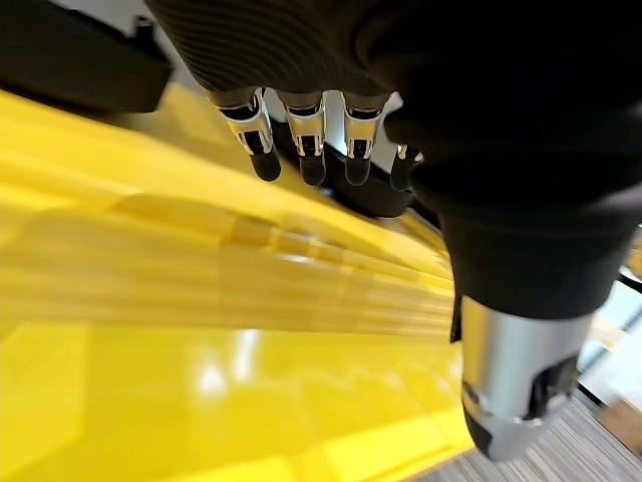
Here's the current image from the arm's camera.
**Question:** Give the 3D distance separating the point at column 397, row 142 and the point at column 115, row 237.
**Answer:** Roughly 9.3cm.

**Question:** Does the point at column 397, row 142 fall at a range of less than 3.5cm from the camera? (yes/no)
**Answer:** No.

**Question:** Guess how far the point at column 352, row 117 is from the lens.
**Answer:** Roughly 14.9cm.

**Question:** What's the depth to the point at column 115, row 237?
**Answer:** Roughly 10.2cm.

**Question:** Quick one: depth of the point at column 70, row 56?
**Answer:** Roughly 15.9cm.

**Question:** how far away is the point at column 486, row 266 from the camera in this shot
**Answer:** Roughly 6.1cm.

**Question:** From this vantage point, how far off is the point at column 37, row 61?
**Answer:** Roughly 15.1cm.

